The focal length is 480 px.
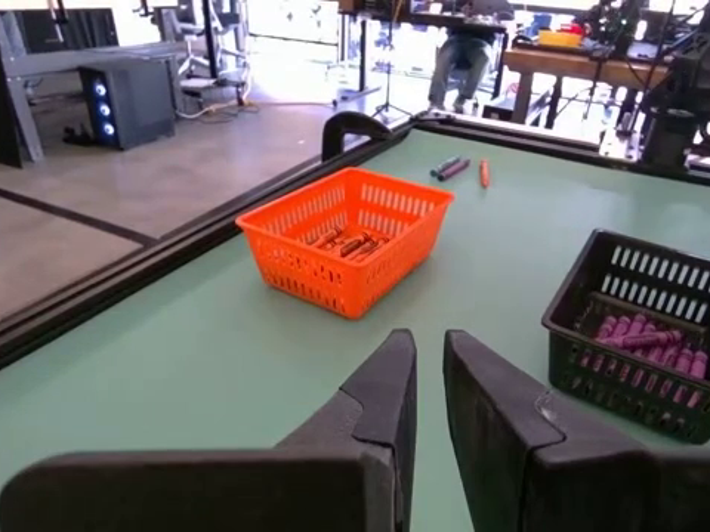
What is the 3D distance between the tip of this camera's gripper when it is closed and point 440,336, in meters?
0.241

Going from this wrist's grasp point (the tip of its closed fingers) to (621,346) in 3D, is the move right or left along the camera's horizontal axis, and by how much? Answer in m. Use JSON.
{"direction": "right", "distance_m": 0.165}

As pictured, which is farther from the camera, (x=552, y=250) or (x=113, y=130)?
(x=113, y=130)

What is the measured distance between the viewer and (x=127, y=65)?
8.899ft

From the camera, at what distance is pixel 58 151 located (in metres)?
2.820

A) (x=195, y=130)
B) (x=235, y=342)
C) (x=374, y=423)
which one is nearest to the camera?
(x=374, y=423)

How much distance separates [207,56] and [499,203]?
11.909 feet

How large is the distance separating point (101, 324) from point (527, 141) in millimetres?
636

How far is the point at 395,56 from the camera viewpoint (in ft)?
11.955

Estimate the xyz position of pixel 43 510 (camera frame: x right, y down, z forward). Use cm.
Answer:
(-2.4, 1.9, 3.8)

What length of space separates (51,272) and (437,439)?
1884mm

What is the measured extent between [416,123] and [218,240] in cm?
45.5

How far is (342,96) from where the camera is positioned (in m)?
3.617

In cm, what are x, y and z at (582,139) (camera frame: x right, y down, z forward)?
(35.3, -19.7, 72.4)

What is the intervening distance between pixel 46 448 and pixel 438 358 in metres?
0.229

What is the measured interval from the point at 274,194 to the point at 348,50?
11.964 feet

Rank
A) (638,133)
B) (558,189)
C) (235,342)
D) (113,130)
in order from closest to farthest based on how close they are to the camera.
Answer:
(235,342) → (558,189) → (638,133) → (113,130)

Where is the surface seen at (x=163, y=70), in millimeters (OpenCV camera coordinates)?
(-1144, -1174, 2941)

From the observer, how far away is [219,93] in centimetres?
366.7

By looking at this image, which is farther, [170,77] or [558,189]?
[170,77]

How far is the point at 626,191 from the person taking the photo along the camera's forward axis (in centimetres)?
60.2

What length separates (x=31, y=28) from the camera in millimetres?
2532

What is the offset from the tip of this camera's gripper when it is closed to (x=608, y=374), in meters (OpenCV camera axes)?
(0.133, 0.044, 0.164)

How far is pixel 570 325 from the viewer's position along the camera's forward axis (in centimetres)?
33.1

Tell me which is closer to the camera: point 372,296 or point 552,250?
point 372,296

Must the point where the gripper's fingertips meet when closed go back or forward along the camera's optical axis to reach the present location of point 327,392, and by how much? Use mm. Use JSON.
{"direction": "forward", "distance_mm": 186}

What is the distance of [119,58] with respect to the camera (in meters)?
2.703
